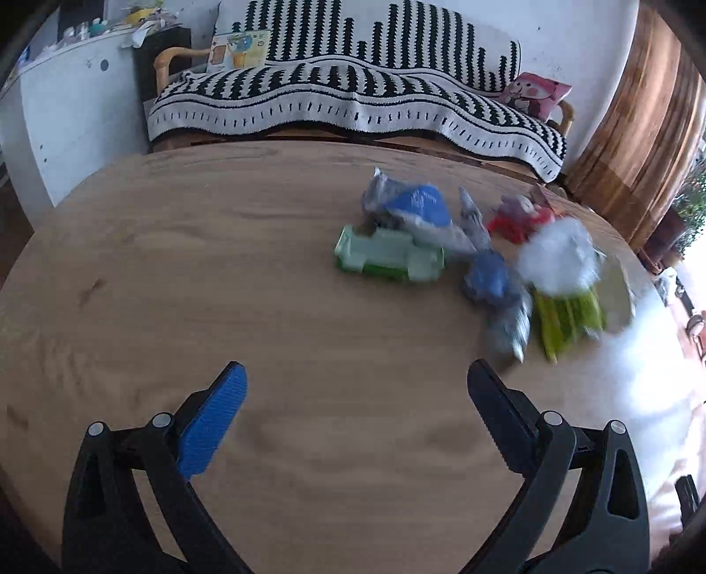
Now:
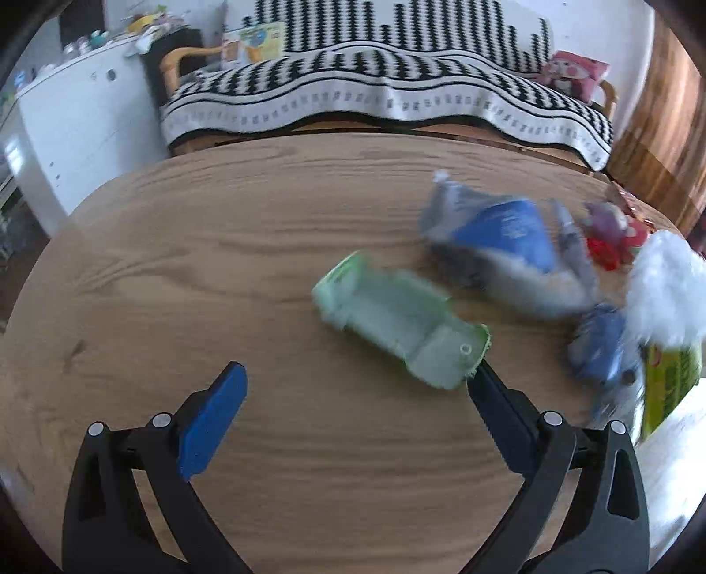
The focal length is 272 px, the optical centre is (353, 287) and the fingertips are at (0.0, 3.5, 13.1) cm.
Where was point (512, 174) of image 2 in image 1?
[440, 175]
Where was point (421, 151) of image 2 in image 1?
[376, 158]
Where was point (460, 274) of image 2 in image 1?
[390, 228]
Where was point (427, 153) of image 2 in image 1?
[378, 159]
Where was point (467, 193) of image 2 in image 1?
[391, 181]
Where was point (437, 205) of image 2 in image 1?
[373, 189]
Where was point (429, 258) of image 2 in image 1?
[369, 220]
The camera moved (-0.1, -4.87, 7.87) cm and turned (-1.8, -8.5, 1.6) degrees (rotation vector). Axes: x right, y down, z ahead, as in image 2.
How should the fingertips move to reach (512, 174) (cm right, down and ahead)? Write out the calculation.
Same point in image 1: (440, 175)
Lens distortion: too large to triangulate
Depth by eye ≈ 22.8 cm
Right of the camera ≈ 16.3 cm
Down from the camera ≈ -11.6 cm
Offset = (right, down, depth) − fingertips = (16.3, -11.6, 22.8) − (0.0, 3.5, 13.1) = (16.3, -15.1, 9.7) cm
Between the fingers? no
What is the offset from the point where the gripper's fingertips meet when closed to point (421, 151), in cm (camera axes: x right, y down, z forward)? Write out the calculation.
Same point in image 1: (376, 158)
Lens distortion: too large to triangulate
Depth by eye ≈ 24.5 cm
Right of the camera ≈ 6.8 cm
Down from the camera ≈ -13.7 cm
Offset = (right, down, depth) − fingertips = (6.8, -13.7, 24.5) − (0.0, 3.5, 13.1) = (6.8, -17.2, 11.4) cm
Between the fingers? no
